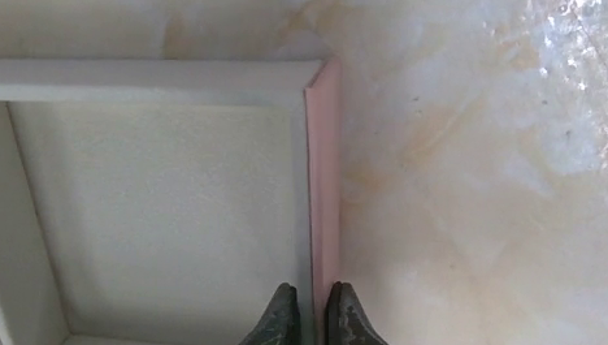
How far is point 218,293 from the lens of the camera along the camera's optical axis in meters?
0.160

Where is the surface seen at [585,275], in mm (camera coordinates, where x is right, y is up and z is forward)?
(75, -27, 143)

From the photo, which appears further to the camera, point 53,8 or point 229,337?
point 229,337

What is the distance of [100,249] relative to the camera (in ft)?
0.531

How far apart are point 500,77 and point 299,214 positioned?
57 millimetres

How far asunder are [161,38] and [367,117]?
0.175 feet

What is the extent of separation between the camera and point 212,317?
163mm

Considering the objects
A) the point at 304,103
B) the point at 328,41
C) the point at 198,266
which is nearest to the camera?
the point at 304,103

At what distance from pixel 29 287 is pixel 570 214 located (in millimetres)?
148

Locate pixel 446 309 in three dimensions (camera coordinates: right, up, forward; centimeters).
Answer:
(4.0, -3.9, 15.5)

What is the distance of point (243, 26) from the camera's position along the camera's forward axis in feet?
0.447

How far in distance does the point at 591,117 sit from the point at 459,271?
0.051 m

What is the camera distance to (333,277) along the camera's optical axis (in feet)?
0.478

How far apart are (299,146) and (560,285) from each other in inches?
3.36

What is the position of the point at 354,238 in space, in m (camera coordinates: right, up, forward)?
(0.014, -0.018, 0.151)

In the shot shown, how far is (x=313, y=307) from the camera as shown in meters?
0.121

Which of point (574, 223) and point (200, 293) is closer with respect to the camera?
point (574, 223)

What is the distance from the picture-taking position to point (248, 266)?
15.5 cm

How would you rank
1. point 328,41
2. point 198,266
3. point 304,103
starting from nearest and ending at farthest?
point 304,103
point 328,41
point 198,266

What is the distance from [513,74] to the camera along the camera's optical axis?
0.129m

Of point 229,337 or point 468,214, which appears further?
point 229,337

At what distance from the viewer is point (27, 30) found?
14.6 cm

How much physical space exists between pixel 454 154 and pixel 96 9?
9.4cm
